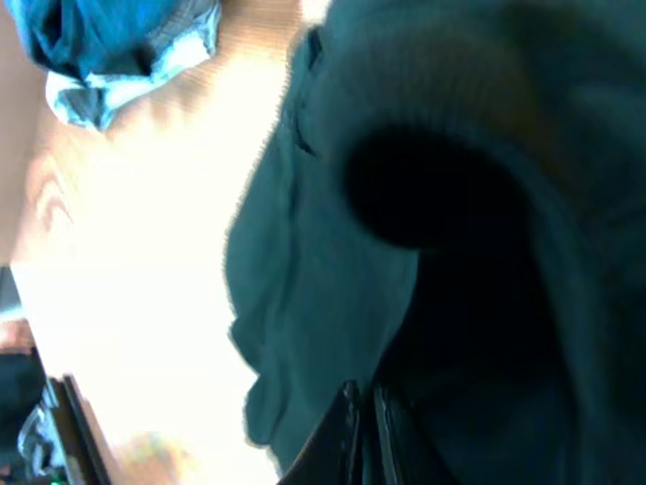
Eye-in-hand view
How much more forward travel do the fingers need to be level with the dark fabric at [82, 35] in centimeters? about 24.5cm
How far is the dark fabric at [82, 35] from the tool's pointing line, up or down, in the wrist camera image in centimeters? up: 7.6cm
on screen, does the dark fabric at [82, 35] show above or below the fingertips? above
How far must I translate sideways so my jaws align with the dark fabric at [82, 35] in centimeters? left: 19.7cm
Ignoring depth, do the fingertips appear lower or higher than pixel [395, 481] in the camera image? higher
